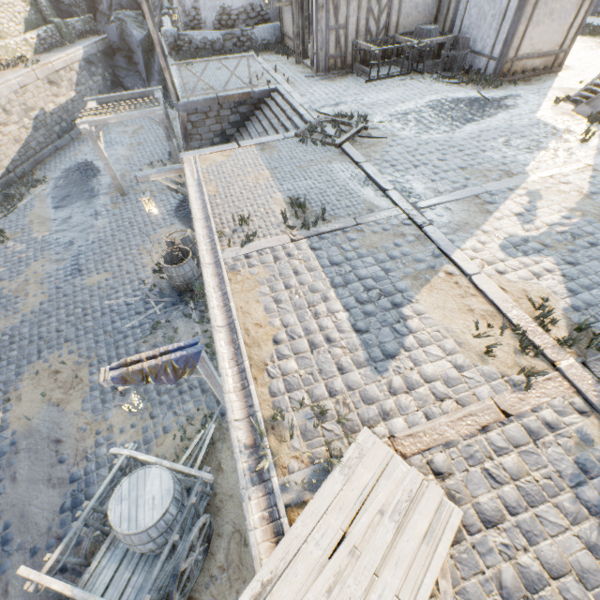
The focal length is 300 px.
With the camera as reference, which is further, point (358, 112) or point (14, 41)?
point (14, 41)

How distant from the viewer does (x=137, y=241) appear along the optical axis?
11469 mm

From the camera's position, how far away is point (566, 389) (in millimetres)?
3811

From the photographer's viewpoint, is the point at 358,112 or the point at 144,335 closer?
the point at 144,335

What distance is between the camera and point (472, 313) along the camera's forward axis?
4629 millimetres

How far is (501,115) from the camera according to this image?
30.3 ft

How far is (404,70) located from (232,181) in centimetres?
971

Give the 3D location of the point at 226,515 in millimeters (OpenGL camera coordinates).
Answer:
(-1439, -4208, -5867)

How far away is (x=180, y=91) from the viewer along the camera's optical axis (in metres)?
12.3

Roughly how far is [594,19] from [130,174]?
2687 cm

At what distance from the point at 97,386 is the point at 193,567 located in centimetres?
492

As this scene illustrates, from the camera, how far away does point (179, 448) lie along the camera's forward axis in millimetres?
6684

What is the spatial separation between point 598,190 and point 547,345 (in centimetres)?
487

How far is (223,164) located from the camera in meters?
8.18

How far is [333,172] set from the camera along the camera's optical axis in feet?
25.0

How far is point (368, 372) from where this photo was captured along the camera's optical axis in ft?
13.4

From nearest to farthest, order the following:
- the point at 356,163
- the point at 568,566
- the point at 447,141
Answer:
the point at 568,566 < the point at 356,163 < the point at 447,141

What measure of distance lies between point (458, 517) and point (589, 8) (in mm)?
16278

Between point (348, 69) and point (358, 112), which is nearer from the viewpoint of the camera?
point (358, 112)

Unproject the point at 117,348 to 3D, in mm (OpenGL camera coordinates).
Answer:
(-5133, -1359, -8445)

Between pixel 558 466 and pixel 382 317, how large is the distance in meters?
2.60

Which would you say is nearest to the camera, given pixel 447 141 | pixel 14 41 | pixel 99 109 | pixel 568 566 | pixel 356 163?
pixel 568 566

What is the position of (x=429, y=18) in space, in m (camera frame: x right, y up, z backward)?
(5.41, 11.74, -12.50)
